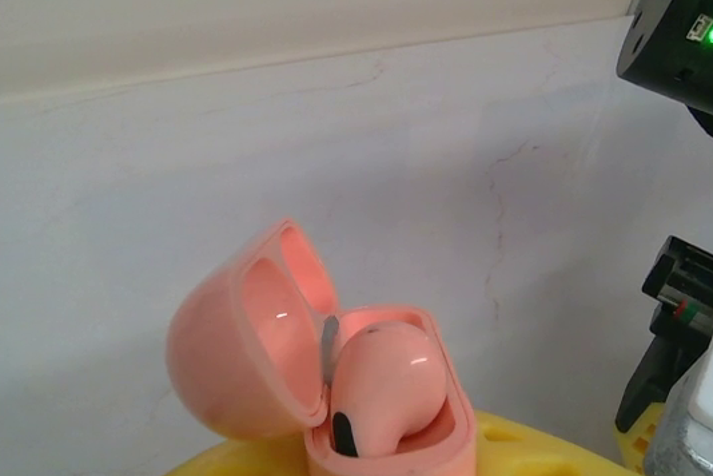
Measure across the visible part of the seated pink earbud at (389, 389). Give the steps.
Physical size: about 1.4 cm
Edges: (331, 389), (445, 389)
Size in pixels = 445 - 331 = 114 px
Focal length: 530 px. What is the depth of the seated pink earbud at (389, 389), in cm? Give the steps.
Distance = focal length * physical size / size in pixels = 530 * 1.4 / 114 = 6.5 cm
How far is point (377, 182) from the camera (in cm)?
39.3
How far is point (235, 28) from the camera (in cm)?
51.5
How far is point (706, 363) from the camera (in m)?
0.145
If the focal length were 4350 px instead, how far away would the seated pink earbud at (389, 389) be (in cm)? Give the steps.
Distance = focal length * physical size / size in pixels = 4350 * 1.4 / 114 = 53.4 cm
